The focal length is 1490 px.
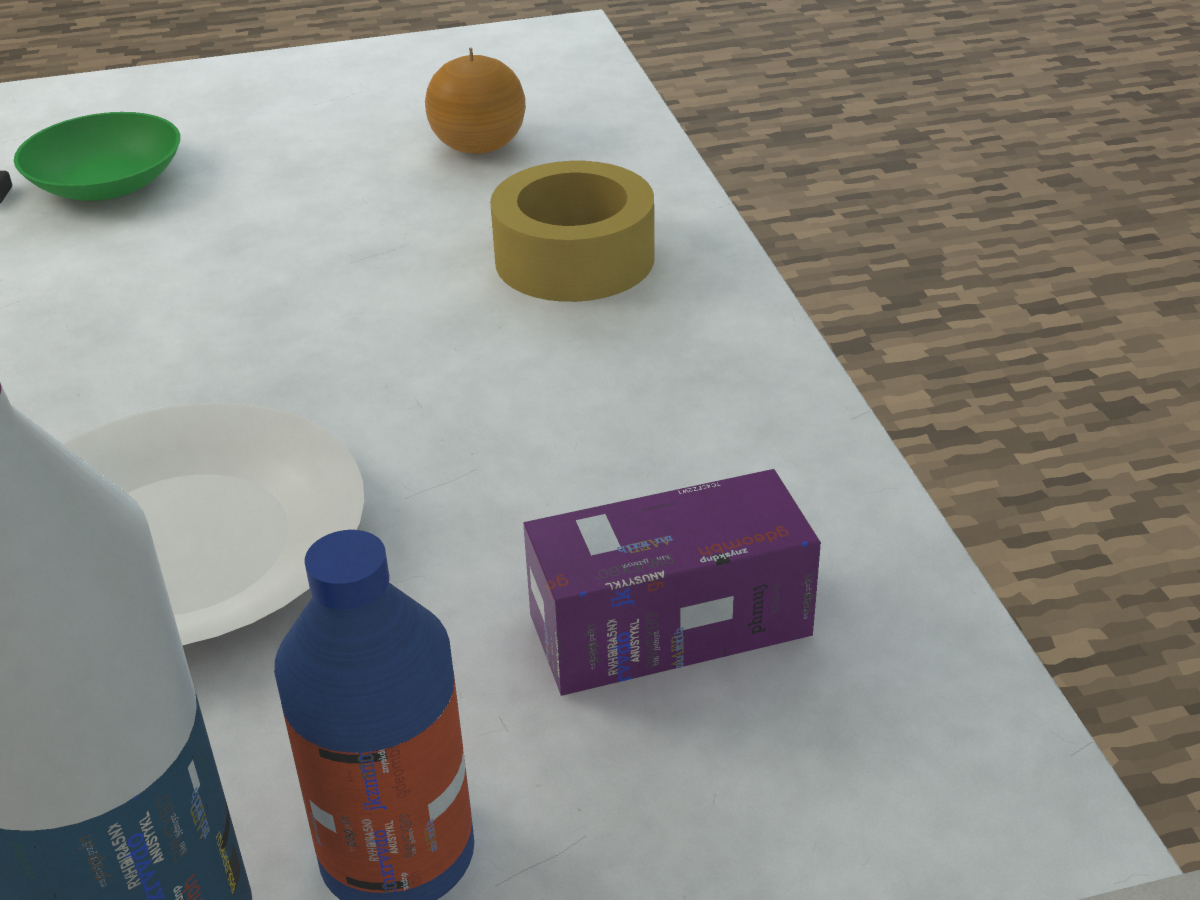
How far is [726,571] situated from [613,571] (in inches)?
2.13

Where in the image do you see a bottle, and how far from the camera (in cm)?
[375,729], 56.4 cm

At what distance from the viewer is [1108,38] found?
3.471 m

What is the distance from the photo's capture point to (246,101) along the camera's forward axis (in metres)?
1.278

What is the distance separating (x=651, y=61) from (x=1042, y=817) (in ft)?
9.738

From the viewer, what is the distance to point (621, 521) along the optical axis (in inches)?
28.83

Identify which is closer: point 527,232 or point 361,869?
point 361,869

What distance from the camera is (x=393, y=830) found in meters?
0.601

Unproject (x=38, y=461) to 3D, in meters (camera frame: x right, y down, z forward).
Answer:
(-0.165, 0.003, 0.440)

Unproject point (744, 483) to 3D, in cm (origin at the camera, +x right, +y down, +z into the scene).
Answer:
(7.3, 1.7, 75.3)

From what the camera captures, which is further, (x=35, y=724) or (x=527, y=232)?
(x=527, y=232)

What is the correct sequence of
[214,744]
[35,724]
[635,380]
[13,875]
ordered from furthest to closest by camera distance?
[635,380] → [214,744] → [13,875] → [35,724]

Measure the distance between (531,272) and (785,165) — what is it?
6.901 ft

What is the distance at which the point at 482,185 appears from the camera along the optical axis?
1147 millimetres

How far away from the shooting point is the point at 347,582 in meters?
0.544

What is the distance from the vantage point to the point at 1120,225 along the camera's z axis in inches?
109.94

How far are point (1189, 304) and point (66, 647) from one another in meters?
2.452

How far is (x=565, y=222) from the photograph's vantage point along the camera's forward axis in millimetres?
1081
